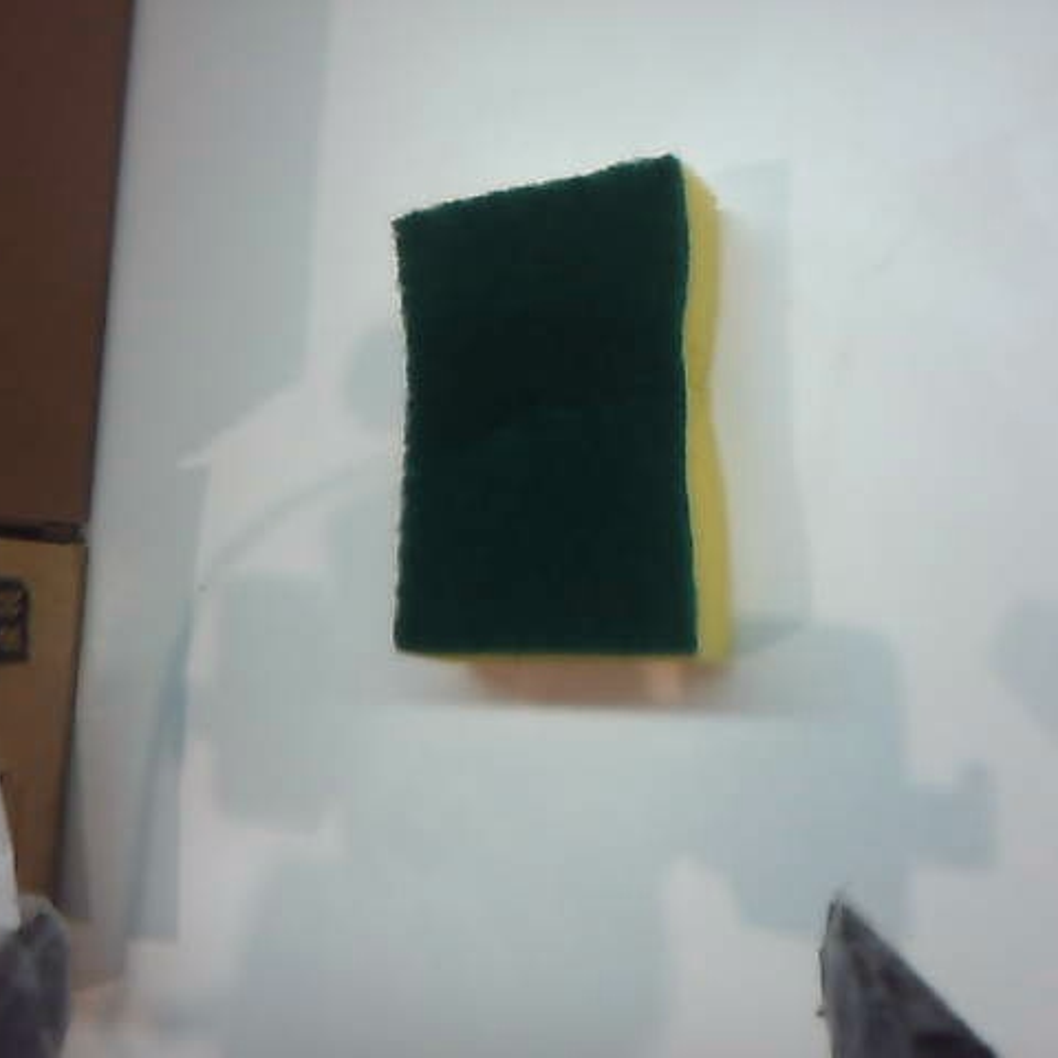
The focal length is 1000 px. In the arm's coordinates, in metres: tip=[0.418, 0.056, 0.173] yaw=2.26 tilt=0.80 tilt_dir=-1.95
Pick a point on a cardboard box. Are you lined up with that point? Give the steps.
Cardboard box: pixel (7, 594)
Going straight down, the gripper lands at: (783, 780)
Offset right in the image ≈ -0.207 m
Offset up in the image ≈ 0.040 m
Image right, in the arm's axes = (cos(yaw), sin(yaw)) = (cos(2.26), sin(2.26)) = (-0.636, 0.772)
Image up, in the arm's axes = (-sin(yaw), cos(yaw)) = (-0.772, -0.636)
Move = offset right × image right + offset up × image up = -0.207 × (-0.636, 0.772) + 0.040 × (-0.772, -0.636) = (0.101, -0.185) m
Goal = tip + move = (0.418, 0.056) + (0.101, -0.185) = (0.519, -0.129) m
Length of the move = √(0.101² + (-0.185)²) = 0.211 m
Lined up (within 0.02 m)? 0.211 ≥ 0.02, so no
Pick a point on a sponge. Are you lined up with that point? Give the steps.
Sponge: pixel (560, 472)
Going straight down, the gripper lands at: (783, 780)
Offset right in the image ≈ -0.039 m
Offset up in the image ≈ 0.063 m
Image right, in the arm's axes = (cos(yaw), sin(yaw)) = (cos(2.26), sin(2.26)) = (-0.636, 0.772)
Image up, in the arm's axes = (-sin(yaw), cos(yaw)) = (-0.772, -0.636)
Move = offset right × image right + offset up × image up = -0.039 × (-0.636, 0.772) + 0.063 × (-0.772, -0.636) = (-0.024, -0.070) m
Goal = tip + move = (0.418, 0.056) + (-0.024, -0.070) = (0.394, -0.014) m
Length of the move = √((-0.024)² + (-0.070)²) = 0.074 m
Lined up (within 0.02 m)? 0.074 ≥ 0.02, so no
